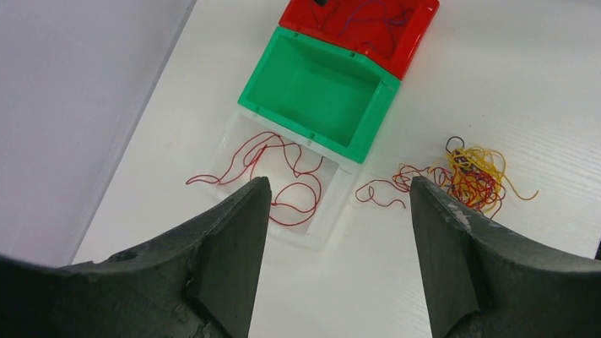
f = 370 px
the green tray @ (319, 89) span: 0.184 m
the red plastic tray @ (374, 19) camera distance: 0.540 m
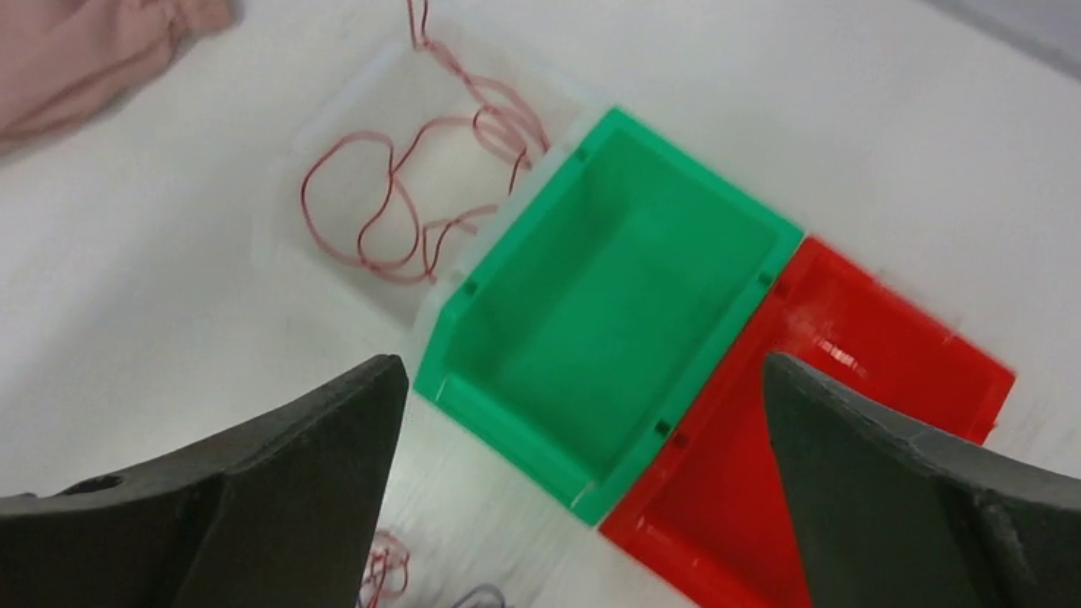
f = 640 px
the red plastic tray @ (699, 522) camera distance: 0.350 m
